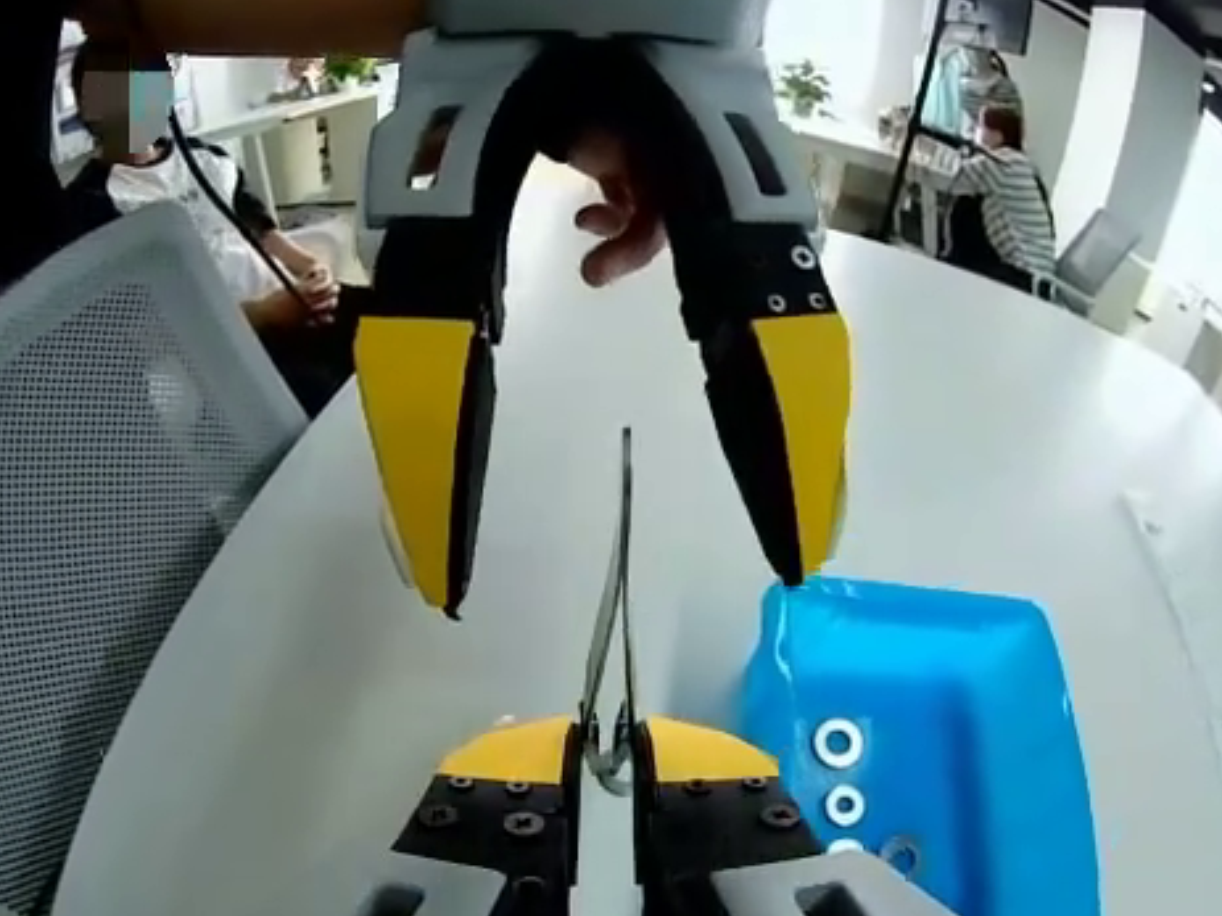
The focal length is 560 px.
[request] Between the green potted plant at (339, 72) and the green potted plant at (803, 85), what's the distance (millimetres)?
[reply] 2785 mm
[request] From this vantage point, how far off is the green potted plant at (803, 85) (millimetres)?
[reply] 2330 mm
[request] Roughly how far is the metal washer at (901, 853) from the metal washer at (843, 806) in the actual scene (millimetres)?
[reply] 31 mm
